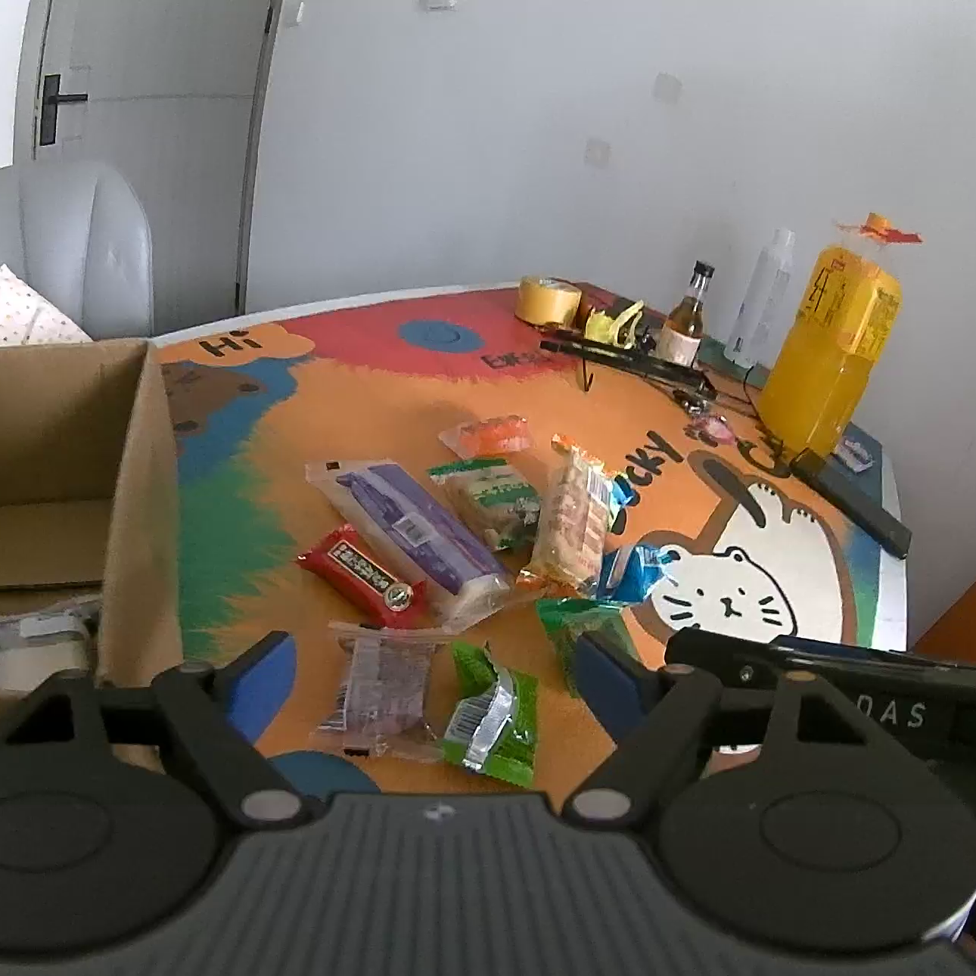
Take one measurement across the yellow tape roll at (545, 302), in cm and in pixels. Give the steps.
Physical span ≈ 7.6 cm
Edge pixels: (517, 298), (577, 307)
Span in pixels = √((577 - 517)² + (307 - 298)²) = 61 px
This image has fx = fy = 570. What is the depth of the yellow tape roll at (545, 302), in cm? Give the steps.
Distance from the camera = focal length · physical span / span in pixels = 570 · 7.6 / 61 = 71.0 cm
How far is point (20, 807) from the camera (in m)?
0.048
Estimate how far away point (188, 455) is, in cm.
35.0
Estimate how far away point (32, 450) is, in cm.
25.3
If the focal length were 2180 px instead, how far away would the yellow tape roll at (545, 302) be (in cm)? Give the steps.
Distance from the camera = focal length · physical span / span in pixels = 2180 · 7.6 / 61 = 271.6 cm
